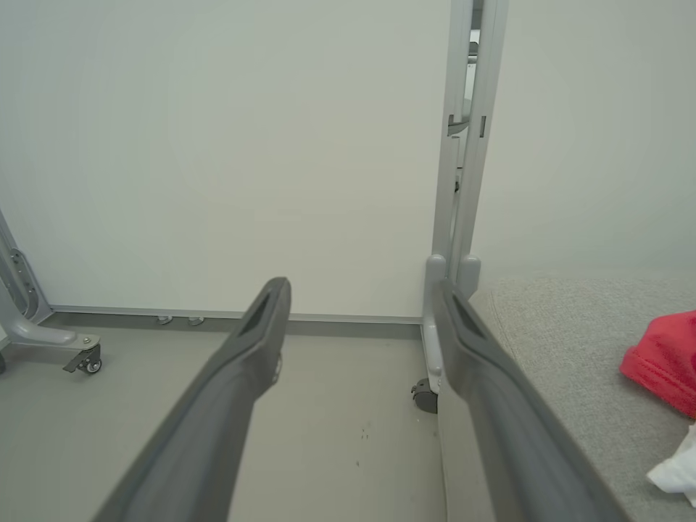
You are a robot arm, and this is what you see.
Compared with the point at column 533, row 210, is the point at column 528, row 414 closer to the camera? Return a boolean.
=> True
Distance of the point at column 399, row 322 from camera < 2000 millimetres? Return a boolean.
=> True
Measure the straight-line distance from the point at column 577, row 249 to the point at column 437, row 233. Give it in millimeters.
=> 271 millimetres
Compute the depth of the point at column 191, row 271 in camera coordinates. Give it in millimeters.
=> 788 millimetres
